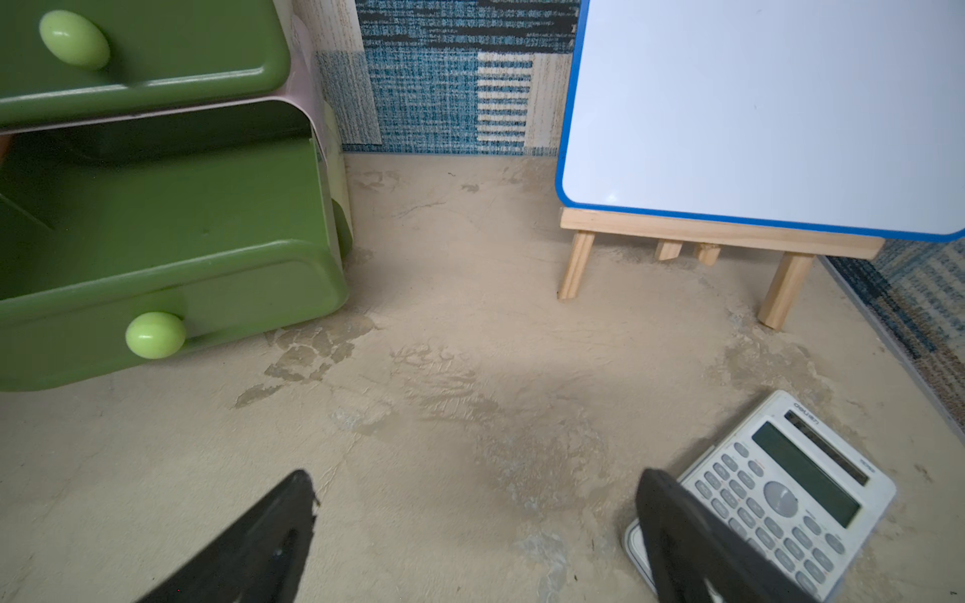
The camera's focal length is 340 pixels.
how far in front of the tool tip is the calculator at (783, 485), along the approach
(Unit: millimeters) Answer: Approx. 84 millimeters.
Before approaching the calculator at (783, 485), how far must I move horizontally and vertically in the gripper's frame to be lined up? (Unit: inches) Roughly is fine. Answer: Move 8 inches right and 4 inches down.
